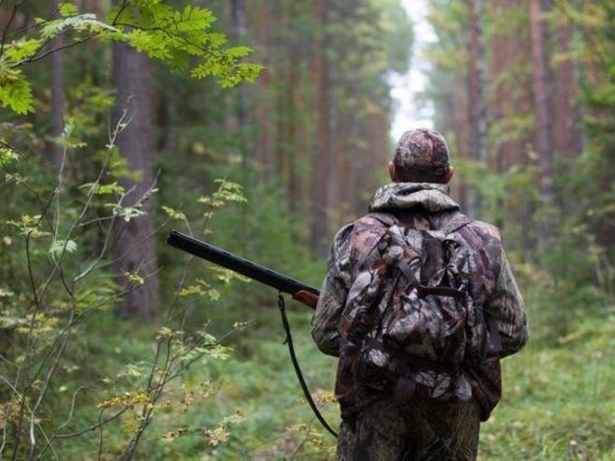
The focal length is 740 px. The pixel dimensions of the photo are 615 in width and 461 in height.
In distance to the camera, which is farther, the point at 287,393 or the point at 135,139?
the point at 135,139

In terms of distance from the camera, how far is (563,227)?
1372 centimetres

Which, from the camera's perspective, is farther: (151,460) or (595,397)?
(595,397)

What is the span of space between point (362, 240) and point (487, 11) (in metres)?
27.6

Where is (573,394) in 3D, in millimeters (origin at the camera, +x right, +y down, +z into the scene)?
(2982, 1836, 8292)

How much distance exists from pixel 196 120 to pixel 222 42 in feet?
43.0

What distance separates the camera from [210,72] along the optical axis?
3872 mm

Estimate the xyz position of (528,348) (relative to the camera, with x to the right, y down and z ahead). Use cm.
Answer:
(349, 186, 1168)

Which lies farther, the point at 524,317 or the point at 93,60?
the point at 93,60

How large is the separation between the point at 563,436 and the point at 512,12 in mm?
19294

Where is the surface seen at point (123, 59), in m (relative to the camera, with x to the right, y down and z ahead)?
(-2.86, -2.66, 11.51)

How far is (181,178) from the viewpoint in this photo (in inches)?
579

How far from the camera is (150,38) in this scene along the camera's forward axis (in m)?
3.41

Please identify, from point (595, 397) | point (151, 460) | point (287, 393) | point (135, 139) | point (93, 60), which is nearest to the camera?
point (151, 460)

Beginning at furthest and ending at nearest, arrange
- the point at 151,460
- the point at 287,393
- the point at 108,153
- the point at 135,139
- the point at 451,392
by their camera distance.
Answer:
the point at 135,139, the point at 287,393, the point at 151,460, the point at 108,153, the point at 451,392

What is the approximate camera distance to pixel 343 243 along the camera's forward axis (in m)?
3.46

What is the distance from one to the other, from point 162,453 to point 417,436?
3707 mm

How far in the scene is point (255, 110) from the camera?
78.6 ft

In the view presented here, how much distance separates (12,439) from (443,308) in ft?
11.3

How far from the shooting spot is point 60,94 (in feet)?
38.7

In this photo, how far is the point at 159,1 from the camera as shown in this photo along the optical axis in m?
3.57

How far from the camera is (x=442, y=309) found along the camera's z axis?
3081 mm

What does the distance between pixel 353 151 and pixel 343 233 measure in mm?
46214
